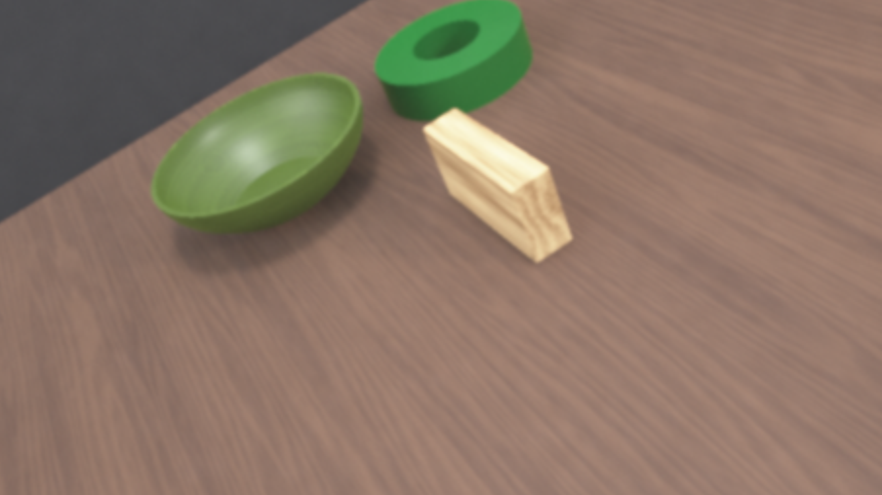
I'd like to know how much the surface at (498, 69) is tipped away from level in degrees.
90
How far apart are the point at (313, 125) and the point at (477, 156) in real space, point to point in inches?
5.0
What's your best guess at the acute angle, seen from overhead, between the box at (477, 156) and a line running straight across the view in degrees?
61
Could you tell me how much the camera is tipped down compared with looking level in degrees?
37
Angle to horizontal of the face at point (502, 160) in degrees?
0
